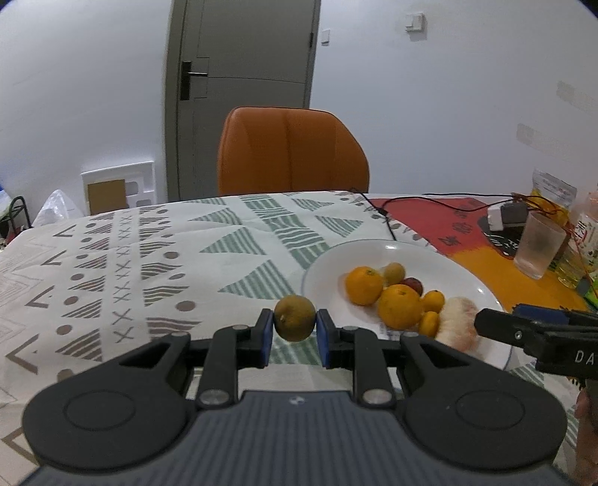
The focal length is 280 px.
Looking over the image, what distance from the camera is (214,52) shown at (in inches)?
46.85

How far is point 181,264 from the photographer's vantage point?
0.289 metres

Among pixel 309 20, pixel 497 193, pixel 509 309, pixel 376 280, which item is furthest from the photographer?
pixel 309 20

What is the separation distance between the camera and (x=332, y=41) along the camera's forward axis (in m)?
1.229

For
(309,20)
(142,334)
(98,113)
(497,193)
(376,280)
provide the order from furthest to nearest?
(309,20), (98,113), (497,193), (376,280), (142,334)

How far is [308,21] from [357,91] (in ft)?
2.205

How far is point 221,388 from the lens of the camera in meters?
0.063

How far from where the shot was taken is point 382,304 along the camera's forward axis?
23.2 cm

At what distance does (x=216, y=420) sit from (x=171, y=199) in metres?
1.665

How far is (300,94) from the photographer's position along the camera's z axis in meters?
1.524

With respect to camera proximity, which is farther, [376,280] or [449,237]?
[449,237]

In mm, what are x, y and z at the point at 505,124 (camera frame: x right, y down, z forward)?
(612, -367, 581)

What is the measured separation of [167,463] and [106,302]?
0.241 m

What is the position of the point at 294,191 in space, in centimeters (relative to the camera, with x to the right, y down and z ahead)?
(-0.5, -17.0, 79.5)

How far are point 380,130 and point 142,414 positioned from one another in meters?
1.253

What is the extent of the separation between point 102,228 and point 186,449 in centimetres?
40.6

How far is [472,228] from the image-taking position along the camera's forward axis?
0.497 meters

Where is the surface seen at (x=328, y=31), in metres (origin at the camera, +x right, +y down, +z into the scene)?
(0.184, -1.258, 1.232)

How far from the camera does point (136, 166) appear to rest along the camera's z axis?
1.311 m

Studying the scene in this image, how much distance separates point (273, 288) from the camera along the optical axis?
27.3 cm

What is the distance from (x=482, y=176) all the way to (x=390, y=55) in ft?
2.144

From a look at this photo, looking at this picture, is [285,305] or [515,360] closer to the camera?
[285,305]
